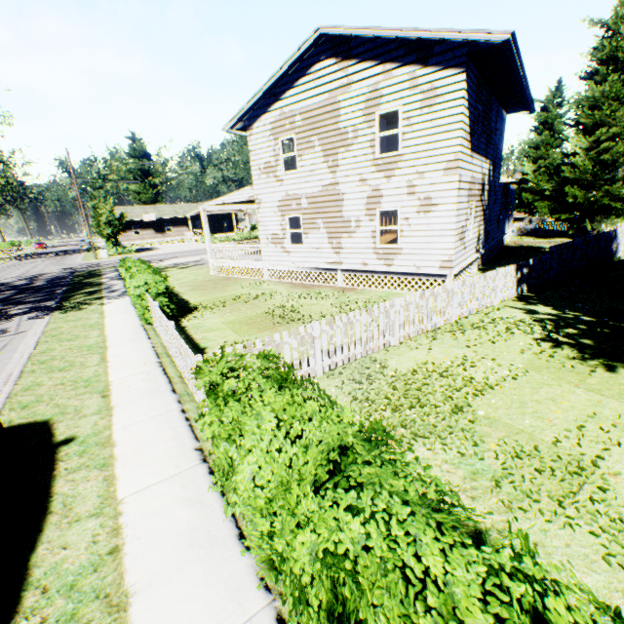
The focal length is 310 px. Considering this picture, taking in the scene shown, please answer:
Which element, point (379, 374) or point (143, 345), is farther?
point (143, 345)

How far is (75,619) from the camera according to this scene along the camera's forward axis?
290 centimetres

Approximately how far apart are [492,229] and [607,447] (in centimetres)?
1716

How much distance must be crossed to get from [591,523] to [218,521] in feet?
13.9

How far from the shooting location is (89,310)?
547 inches

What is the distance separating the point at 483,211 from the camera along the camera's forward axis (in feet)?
50.9

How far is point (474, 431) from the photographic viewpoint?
4.99 metres

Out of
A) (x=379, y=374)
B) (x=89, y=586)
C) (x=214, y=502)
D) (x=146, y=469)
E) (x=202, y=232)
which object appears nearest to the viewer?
(x=89, y=586)

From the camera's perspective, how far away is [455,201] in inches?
440

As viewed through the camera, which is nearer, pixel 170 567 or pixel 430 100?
pixel 170 567

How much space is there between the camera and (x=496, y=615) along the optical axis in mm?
2055

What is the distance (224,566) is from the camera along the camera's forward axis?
10.7 feet

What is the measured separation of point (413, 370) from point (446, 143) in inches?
335

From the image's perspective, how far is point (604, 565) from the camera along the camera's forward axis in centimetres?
310

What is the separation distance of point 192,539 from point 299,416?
2.10 m

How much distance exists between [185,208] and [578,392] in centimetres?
6185

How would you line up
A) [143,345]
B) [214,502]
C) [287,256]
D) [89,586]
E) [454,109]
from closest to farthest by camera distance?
[89,586] < [214,502] < [143,345] < [454,109] < [287,256]

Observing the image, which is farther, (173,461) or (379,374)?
(379,374)

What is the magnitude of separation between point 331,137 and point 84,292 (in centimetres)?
1612

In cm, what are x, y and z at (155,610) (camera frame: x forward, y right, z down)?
(292, -147, 280)

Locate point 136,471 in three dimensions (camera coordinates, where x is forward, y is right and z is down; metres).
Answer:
(4.60, -2.58, 2.35)

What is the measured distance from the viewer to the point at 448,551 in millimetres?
1762

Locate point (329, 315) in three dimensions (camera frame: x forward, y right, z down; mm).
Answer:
(11164, 611, 122)
